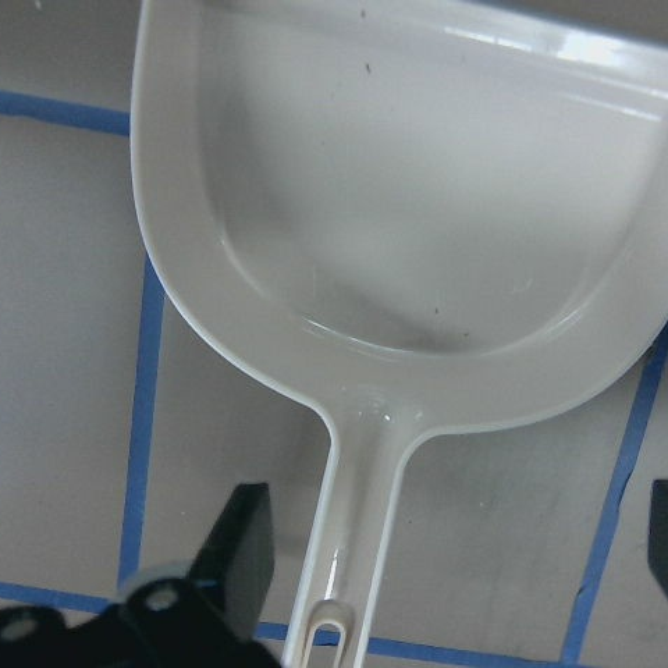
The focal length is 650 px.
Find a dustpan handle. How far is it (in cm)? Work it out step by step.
Location: (372, 439)
Edges: (335, 629), (381, 404)
Span in pixels = √((381 - 335)² + (629 - 404)²) = 230 px
Physical span ≈ 9.0 cm
Distance = focal length × physical span / span in pixels = 650 × 9.0 / 230 = 25.4 cm
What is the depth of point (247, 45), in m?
0.27
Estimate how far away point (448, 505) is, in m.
0.33
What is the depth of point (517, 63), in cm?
27.4
